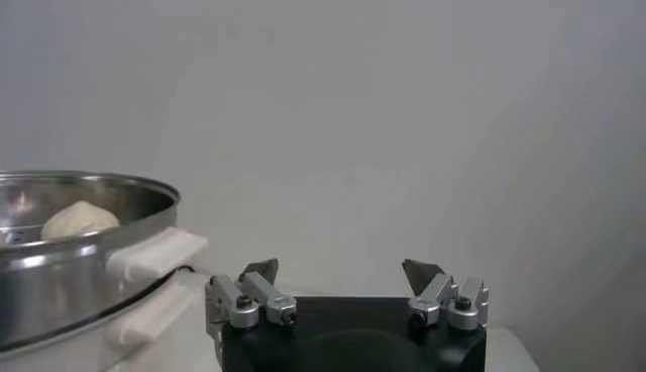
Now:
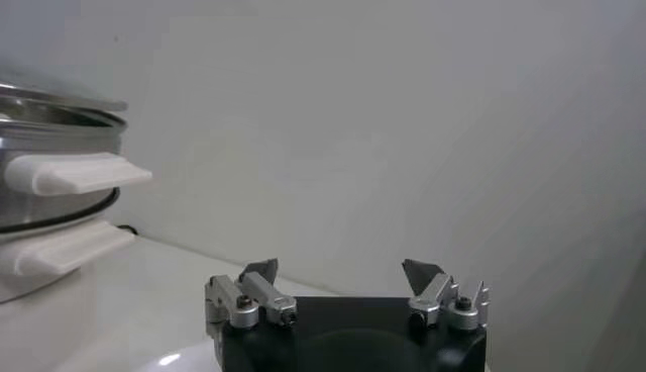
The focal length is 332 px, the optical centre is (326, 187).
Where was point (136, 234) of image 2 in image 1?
[193, 271]
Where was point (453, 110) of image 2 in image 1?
[469, 121]
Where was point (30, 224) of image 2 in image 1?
[125, 302]
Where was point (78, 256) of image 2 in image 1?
[163, 322]
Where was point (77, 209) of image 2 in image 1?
[154, 280]
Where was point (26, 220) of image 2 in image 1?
[121, 300]
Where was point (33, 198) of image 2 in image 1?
[125, 282]
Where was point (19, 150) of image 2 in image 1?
[111, 248]
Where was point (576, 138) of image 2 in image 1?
[599, 131]
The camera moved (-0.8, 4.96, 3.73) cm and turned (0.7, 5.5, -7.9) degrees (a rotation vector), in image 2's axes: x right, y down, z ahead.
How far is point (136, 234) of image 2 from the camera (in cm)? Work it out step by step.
In image 1: (193, 271)
Lens distortion: small
With the camera's turn undone = (193, 271) rotated by (-0.7, -5.5, 7.9) degrees = (143, 257)
Disparity in y = 257 - 234 = 23 px
Pixels from centre = 257 - 187 = 70 px
Depth = (focal length * move down - pixels from centre * move ahead) / disparity = (332 * 4.96 - 70 * 3.73) / 23 = (1646.72 - 261.1) / 23 = 1385.62 / 23 = 60.2 cm
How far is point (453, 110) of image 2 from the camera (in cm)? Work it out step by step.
In image 1: (469, 121)
Lens distortion: small
With the camera's turn undone = (469, 121) rotated by (-0.7, -5.5, 7.9) degrees = (439, 145)
Disparity in y = 145 - 110 = 35 px
Pixels from centre = 145 - 187 = -42 px
Depth = (focal length * move down - pixels from centre * move ahead) / disparity = (332 * 4.96 - (-42) * 3.73) / 35 = (1646.72 - (-156.66)) / 35 = 1803.38 / 35 = 51.5 cm
